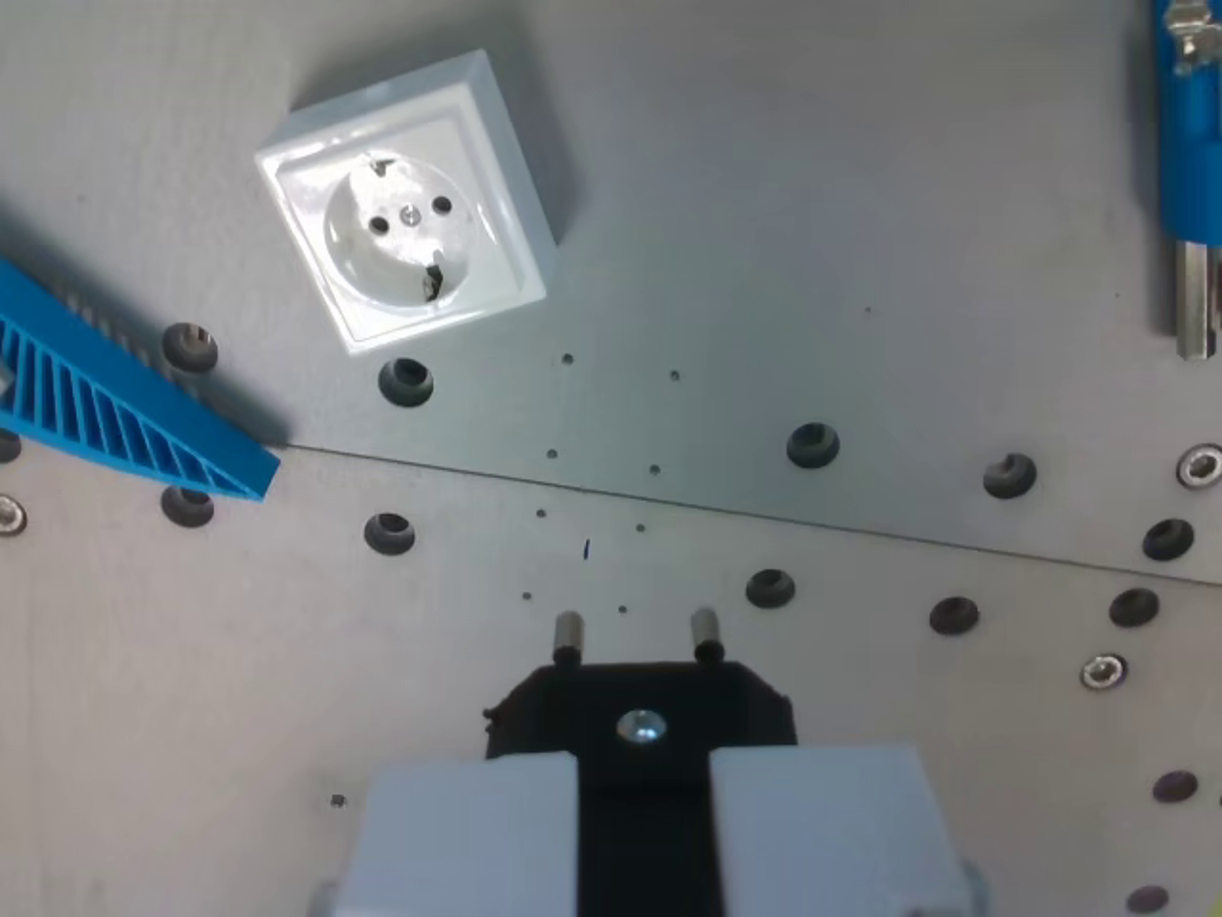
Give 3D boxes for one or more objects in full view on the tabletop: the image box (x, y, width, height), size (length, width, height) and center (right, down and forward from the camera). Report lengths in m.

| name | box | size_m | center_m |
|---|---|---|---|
| white power socket | [256, 52, 300, 300] | [0.061, 0.061, 0.051] | [-0.054, -0.075, 0.331] |

